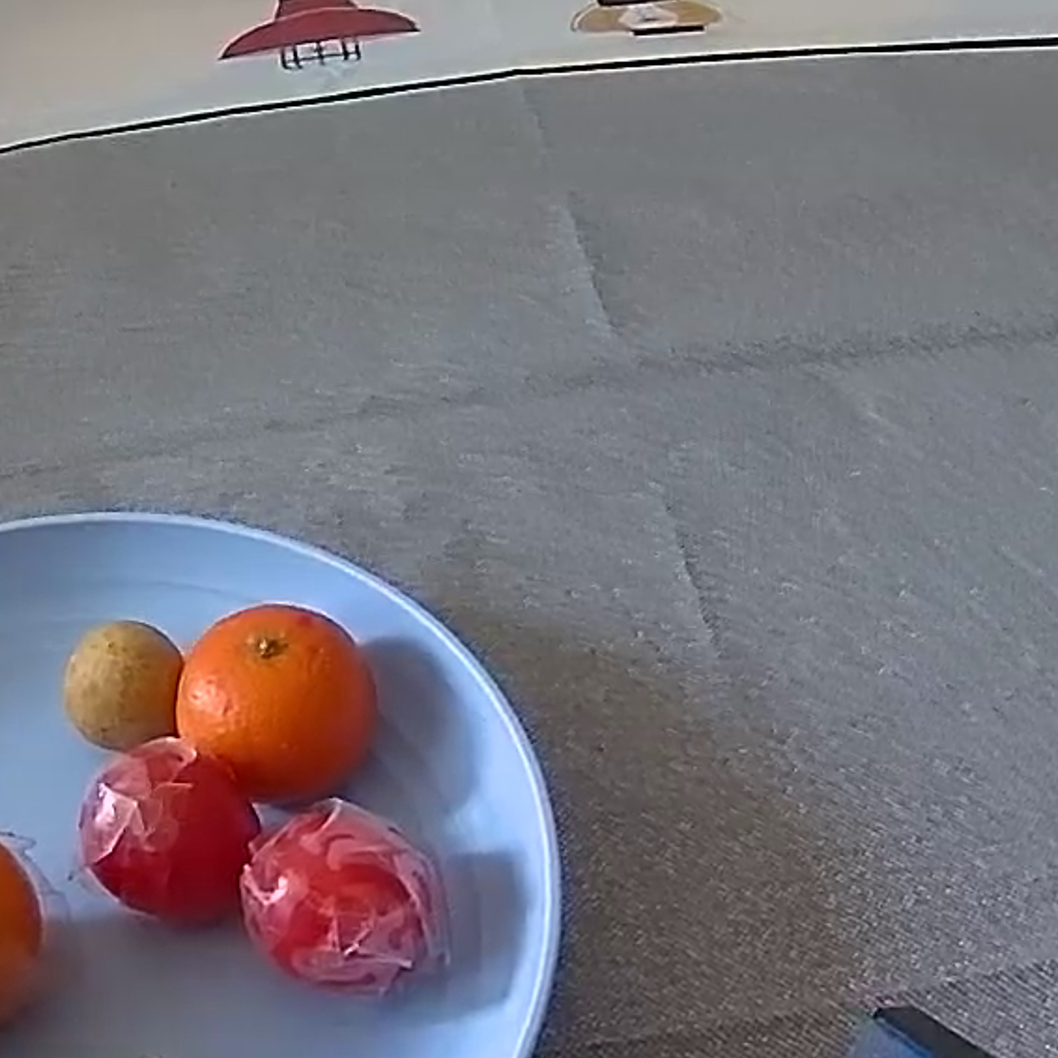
Is the bare mandarin narrow enough to fit in a gripper that opens to 6 cm?
yep

Tell me: right or left, which way does the bare mandarin have to move to be centred across the width of the photo?
right

what's the camera-frame offset from the longan at column 124, row 686 to the bare mandarin at column 277, row 701 (left/right, up/down, forward/back)? Round it.
right: 3 cm; down: 0 cm; back: 2 cm

